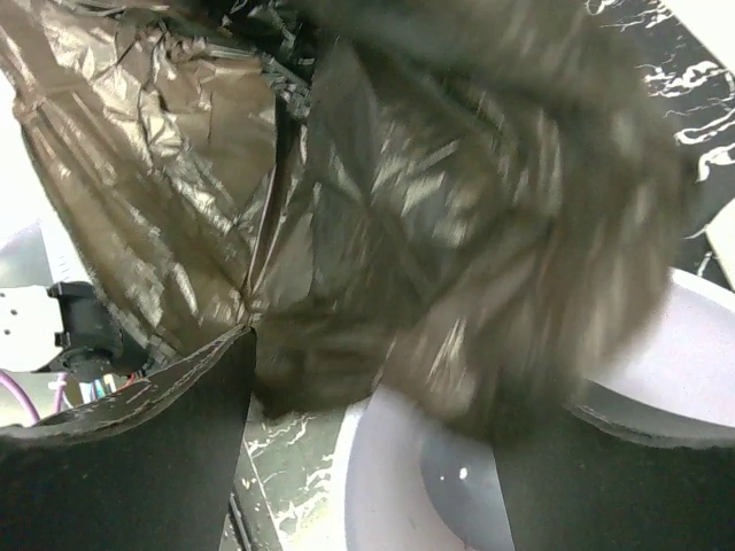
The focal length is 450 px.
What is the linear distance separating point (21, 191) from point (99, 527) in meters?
0.768

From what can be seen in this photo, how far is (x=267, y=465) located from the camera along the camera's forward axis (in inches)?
19.25

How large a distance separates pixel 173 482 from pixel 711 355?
0.897ft

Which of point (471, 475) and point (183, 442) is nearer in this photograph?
point (183, 442)

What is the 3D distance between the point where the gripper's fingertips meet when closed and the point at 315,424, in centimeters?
37.6

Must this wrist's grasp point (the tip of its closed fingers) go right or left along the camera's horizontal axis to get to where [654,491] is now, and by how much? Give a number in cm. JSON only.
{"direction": "right", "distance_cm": 3.8}

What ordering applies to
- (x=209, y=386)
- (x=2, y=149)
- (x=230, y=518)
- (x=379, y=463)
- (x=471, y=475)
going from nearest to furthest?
(x=209, y=386), (x=379, y=463), (x=471, y=475), (x=230, y=518), (x=2, y=149)

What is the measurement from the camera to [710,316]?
0.740 feet

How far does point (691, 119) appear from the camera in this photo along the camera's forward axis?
0.521 metres

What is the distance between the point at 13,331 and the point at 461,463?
42.4 cm

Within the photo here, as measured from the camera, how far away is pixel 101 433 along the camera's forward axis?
66mm

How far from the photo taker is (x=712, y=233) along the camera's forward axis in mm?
473

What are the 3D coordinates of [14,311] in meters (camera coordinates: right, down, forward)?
(-0.302, 0.027, 0.375)

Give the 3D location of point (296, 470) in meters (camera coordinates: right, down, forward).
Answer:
(-0.081, 0.205, 0.483)

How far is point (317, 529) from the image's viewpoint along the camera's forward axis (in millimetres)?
462

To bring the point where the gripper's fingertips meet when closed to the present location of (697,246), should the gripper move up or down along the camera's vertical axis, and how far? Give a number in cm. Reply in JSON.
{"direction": "up", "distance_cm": 5.6}

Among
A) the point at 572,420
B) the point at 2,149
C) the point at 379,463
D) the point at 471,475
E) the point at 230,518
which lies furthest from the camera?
the point at 2,149

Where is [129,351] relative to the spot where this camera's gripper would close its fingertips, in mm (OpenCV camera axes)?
(-257, 57, 327)

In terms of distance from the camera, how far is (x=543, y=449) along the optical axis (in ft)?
0.302

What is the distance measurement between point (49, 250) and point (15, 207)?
0.351 feet

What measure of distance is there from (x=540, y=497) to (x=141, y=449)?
0.257 feet

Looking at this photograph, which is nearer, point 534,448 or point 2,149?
point 534,448

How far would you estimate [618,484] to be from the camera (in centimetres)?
6.4

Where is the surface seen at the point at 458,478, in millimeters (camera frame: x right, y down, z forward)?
(88, 201, 455)

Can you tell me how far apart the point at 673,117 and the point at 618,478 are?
1.981 feet

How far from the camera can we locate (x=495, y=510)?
441 mm
